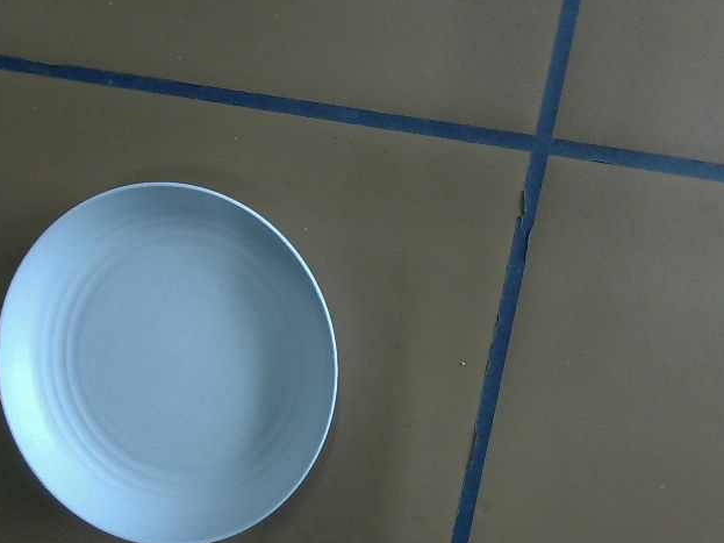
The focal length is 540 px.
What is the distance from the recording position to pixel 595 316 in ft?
1.05

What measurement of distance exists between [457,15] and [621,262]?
0.18m

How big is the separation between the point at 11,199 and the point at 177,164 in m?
0.12

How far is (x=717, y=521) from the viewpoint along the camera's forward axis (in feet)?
1.03

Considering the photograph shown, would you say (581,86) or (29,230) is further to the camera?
(29,230)

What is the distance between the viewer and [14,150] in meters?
0.37

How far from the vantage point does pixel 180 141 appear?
0.36 meters

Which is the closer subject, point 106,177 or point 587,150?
point 587,150

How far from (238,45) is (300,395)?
0.749ft

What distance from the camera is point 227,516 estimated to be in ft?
1.09

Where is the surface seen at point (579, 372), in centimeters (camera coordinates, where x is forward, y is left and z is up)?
(32.3, -13.1, -6.1)

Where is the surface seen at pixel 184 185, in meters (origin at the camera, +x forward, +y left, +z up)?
(0.326, 0.108, 0.052)

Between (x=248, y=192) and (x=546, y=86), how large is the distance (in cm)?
19.7

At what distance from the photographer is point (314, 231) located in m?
0.34

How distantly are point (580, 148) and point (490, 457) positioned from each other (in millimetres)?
196

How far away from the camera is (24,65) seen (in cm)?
36.9

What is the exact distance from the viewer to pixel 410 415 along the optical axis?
33.8 centimetres

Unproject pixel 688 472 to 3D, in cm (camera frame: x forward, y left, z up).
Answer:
(31.5, -19.3, -11.9)

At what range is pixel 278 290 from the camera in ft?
1.11

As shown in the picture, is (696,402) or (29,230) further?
(29,230)

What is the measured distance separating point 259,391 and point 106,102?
218 millimetres
